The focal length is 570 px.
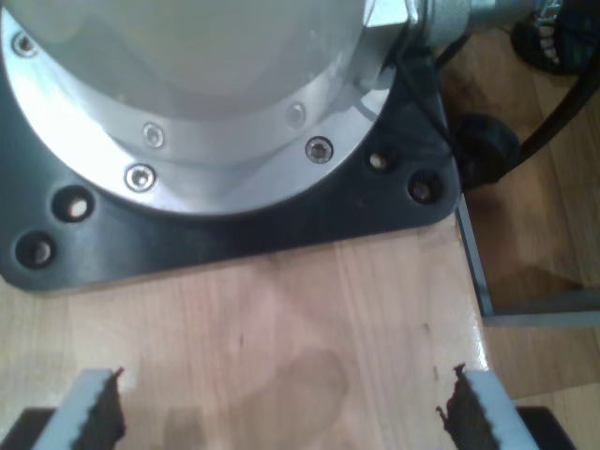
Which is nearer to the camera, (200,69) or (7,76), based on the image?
(200,69)

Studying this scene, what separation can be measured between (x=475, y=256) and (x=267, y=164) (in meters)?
0.71

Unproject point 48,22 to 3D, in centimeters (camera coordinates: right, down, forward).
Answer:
(-4.8, -3.9, 11.0)

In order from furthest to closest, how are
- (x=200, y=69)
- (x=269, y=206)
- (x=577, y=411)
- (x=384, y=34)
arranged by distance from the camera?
(x=577, y=411) → (x=269, y=206) → (x=384, y=34) → (x=200, y=69)

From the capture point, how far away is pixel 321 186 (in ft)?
0.61

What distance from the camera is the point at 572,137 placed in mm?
935

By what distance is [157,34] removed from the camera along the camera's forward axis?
0.357 ft

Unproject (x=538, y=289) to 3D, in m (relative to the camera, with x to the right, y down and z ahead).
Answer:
(0.368, 0.093, 0.894)

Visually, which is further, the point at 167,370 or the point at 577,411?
the point at 577,411

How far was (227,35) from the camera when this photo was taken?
4.46 inches

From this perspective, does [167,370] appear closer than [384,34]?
No

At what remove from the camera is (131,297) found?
17.8 cm

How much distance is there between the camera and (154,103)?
13.8 centimetres

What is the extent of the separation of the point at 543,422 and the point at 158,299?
0.11 meters

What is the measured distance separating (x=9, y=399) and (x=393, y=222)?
0.13 metres

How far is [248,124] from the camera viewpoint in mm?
157

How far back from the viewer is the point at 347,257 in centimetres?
18.8

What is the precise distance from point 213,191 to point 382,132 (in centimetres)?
6.1

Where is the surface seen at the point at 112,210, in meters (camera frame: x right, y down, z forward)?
(-0.059, -0.006, 0.178)

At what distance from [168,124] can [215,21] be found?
49mm

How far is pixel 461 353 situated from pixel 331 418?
0.05m

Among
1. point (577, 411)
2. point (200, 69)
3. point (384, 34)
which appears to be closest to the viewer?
point (200, 69)

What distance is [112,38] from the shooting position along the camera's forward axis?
11.0 cm
